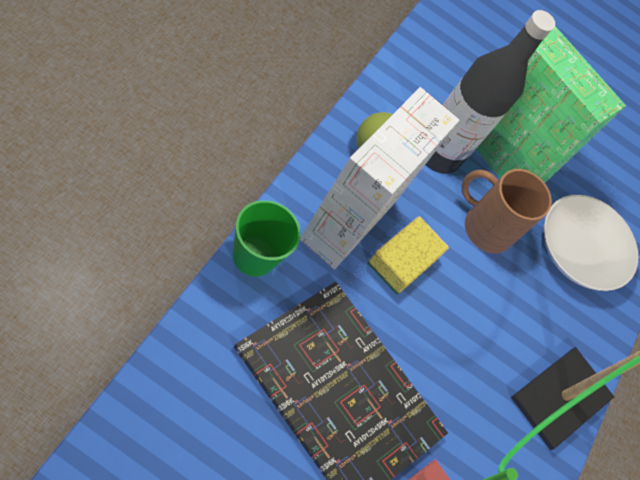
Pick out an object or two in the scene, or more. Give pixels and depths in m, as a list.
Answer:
- mug (495, 215): 1.157 m
- bottle (488, 93): 1.097 m

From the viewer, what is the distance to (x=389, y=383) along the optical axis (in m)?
1.074

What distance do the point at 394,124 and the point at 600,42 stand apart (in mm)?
668

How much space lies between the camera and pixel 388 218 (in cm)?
119.7

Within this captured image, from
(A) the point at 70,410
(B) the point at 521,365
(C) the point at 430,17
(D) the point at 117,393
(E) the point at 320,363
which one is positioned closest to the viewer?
(D) the point at 117,393

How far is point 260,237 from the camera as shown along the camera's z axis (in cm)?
111.5

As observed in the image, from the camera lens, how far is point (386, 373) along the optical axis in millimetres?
1079

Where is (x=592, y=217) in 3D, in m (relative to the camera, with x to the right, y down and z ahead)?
(0.411, -0.034, 1.290)

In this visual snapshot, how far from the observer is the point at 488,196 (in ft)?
3.843

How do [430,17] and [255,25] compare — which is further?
[255,25]

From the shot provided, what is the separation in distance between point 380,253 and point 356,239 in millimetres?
77

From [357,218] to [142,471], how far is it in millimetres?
380

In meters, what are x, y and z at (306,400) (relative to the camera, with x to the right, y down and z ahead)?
(-0.016, 0.193, 1.032)

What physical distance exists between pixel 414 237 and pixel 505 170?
8.49 inches

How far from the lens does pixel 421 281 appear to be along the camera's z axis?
3.832ft

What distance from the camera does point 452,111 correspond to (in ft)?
3.809

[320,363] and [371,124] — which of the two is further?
[371,124]

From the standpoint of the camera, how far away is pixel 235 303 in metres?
1.072
